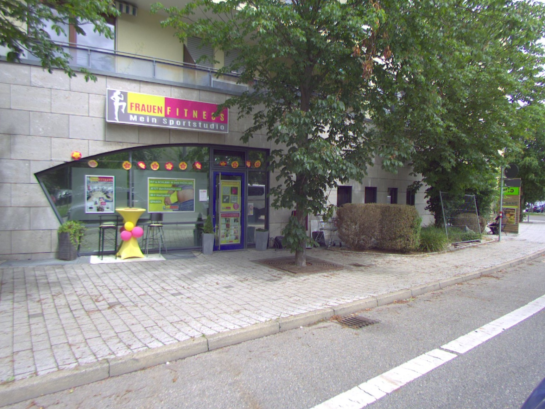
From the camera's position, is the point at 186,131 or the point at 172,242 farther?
the point at 172,242

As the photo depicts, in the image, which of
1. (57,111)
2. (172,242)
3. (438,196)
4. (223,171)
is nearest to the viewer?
(57,111)

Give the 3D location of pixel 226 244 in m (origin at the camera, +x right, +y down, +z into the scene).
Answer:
(-1.30, 1.10, 10.02)

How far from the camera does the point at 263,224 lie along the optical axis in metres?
10.7

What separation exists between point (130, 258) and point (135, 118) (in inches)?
126

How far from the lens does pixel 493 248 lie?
1199cm

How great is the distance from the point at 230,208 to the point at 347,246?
12.5 feet

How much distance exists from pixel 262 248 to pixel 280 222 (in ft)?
3.51

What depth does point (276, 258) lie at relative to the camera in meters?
8.89

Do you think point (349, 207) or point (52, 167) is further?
point (349, 207)

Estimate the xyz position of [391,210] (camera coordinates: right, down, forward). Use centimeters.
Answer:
(356, 17, 1036)

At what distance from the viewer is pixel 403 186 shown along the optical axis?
14780mm

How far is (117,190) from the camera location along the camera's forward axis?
870 centimetres

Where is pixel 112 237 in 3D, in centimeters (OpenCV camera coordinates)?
(-372, 74, 816)

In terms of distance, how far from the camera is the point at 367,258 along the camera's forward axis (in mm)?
9396

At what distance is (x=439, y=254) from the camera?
412 inches

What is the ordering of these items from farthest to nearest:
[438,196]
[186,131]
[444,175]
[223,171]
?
[438,196], [444,175], [223,171], [186,131]

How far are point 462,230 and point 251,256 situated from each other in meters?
10.5

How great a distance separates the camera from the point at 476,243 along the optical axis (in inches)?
515

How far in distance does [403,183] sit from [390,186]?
0.80 m

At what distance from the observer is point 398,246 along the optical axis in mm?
10268

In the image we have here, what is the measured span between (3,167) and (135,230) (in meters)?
2.99

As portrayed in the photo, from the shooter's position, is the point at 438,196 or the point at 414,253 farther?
the point at 438,196
